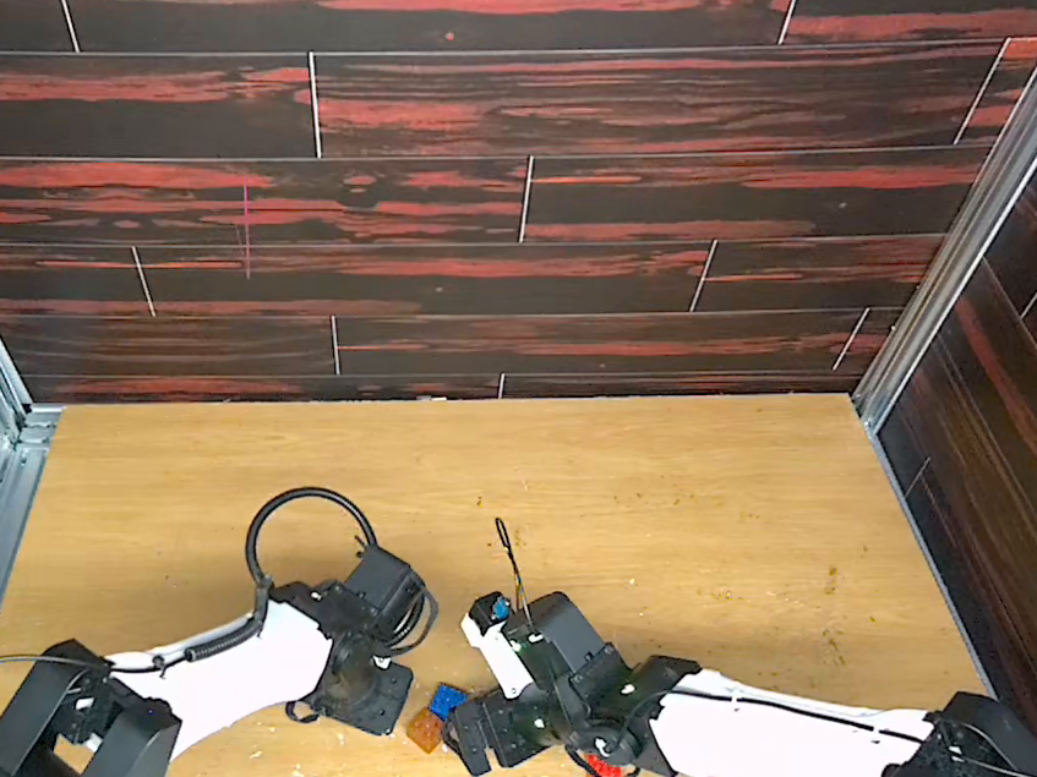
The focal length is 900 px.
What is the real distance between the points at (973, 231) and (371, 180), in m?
0.678
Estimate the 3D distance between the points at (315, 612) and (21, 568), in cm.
55.7
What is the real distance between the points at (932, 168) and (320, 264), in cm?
68.5
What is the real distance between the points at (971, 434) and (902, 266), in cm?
21.8
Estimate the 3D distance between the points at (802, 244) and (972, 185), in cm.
17.8
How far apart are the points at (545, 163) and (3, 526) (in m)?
0.786
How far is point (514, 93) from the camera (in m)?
0.899
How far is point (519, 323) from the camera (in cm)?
114.4
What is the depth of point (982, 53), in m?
0.880
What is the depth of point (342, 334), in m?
1.160
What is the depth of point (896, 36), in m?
0.860
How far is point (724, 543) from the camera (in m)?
1.101
